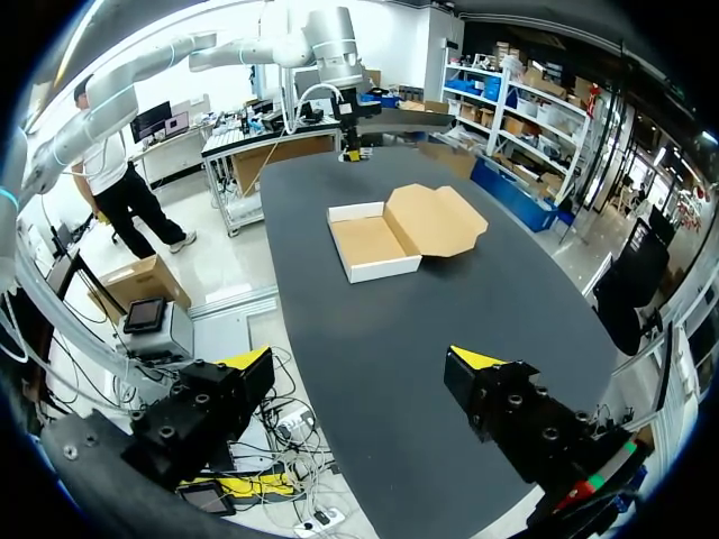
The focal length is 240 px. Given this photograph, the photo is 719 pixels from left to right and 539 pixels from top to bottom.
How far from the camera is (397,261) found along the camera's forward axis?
43.5 cm

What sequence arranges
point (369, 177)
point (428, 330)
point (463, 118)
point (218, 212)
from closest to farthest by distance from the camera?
point (428, 330) → point (369, 177) → point (218, 212) → point (463, 118)

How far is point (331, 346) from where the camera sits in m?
0.353

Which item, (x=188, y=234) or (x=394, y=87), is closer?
(x=188, y=234)

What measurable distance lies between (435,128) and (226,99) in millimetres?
2713

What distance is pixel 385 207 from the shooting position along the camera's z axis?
22.25 inches

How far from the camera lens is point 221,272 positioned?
139.9 centimetres

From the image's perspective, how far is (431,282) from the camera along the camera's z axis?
0.449 m

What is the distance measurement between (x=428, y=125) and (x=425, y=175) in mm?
1870

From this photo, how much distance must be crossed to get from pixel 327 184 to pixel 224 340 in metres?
0.907

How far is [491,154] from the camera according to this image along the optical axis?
249.8cm

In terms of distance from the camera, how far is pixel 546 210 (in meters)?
1.755

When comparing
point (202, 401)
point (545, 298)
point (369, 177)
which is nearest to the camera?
point (202, 401)

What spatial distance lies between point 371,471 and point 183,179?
152.82 inches

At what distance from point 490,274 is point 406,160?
0.636 m

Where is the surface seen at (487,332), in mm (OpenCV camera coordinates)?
(224, 113, 373)

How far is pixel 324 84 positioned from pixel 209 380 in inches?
21.99

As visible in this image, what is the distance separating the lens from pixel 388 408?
0.289m

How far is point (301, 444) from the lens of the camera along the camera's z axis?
76.4cm

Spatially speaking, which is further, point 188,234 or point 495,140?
point 495,140

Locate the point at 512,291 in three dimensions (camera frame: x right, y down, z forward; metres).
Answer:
(0.329, 0.046, 0.440)

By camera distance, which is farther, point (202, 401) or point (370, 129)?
point (370, 129)

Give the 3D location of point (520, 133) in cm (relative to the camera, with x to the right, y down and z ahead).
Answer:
(188.2, -163.0, 198.3)
